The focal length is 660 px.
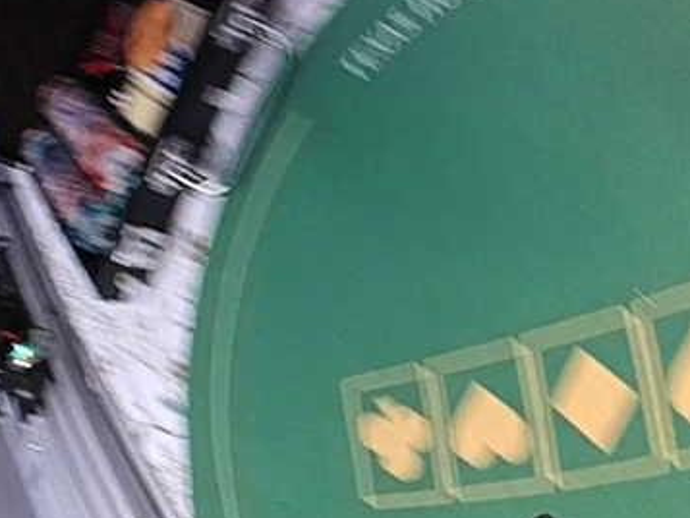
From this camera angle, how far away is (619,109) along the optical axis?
228 millimetres

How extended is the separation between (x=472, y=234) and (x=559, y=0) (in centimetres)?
10.5

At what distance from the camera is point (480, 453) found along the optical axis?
249 millimetres

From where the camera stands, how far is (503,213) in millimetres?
257

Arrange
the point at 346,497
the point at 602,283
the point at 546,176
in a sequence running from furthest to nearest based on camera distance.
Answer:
the point at 346,497
the point at 546,176
the point at 602,283

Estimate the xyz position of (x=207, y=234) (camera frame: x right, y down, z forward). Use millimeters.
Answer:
(-82, -14, 388)

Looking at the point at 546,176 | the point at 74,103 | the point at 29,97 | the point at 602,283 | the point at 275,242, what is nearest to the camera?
the point at 602,283

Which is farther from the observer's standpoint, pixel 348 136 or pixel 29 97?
pixel 29 97

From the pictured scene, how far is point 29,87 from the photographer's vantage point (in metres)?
0.510

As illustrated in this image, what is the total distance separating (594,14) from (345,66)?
0.134 meters

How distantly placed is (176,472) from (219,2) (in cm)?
28.0

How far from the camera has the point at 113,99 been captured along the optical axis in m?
0.452

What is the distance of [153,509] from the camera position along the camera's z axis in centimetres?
39.3

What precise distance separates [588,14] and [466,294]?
0.124 meters

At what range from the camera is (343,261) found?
31.1 cm

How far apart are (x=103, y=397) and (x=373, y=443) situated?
25.0cm

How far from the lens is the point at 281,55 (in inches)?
14.13

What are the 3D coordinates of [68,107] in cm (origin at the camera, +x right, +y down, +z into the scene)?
(-21.0, -11.3, 45.9)

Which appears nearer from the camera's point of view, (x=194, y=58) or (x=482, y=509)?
(x=482, y=509)

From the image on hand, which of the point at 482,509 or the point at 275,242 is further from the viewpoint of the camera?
the point at 275,242

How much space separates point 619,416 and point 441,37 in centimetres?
18.1

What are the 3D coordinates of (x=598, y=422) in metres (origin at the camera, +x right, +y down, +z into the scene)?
(0.090, 0.059, 0.219)

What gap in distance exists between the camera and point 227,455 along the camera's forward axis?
34.7cm
